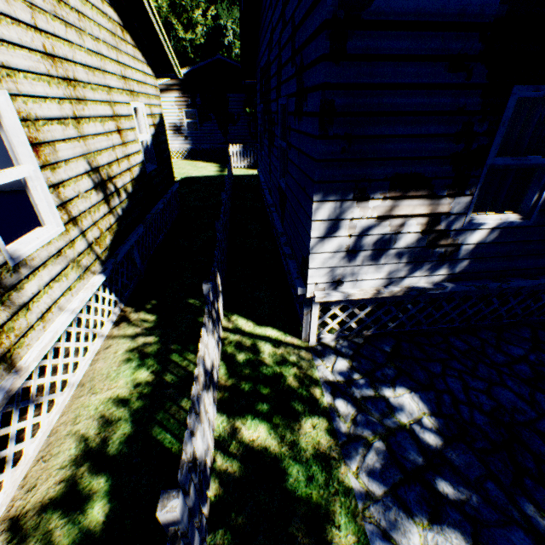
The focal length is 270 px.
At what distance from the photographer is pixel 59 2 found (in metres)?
3.94

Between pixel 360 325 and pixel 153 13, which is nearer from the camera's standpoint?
pixel 360 325

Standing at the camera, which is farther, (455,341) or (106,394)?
(455,341)

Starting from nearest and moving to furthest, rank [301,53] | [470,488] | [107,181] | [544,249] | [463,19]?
1. [463,19]
2. [470,488]
3. [301,53]
4. [544,249]
5. [107,181]

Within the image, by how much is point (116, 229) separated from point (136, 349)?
2360 millimetres

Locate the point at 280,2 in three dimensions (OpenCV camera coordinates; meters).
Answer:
(0.14, -4.57, 4.61)

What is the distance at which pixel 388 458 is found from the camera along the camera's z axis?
305 centimetres

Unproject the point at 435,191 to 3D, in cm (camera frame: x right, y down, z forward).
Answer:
(203, -101, 340)

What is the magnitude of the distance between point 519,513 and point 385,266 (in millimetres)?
2823

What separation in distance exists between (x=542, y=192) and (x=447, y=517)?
399 centimetres

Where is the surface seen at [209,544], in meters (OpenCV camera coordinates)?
(-0.56, 2.46, 2.46)

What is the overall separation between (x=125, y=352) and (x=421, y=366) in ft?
15.3

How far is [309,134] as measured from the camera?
10.7 feet

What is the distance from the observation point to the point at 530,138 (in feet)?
11.3

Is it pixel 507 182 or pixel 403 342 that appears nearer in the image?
pixel 507 182

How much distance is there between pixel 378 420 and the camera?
3426 mm

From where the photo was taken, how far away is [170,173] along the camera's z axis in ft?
31.3

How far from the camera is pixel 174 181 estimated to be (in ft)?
32.7

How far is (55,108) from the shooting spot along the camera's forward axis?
3721mm

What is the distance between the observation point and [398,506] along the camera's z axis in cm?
268

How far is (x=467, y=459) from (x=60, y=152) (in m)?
6.37

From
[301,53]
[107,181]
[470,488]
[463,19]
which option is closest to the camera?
[463,19]

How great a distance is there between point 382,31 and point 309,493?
4553 millimetres
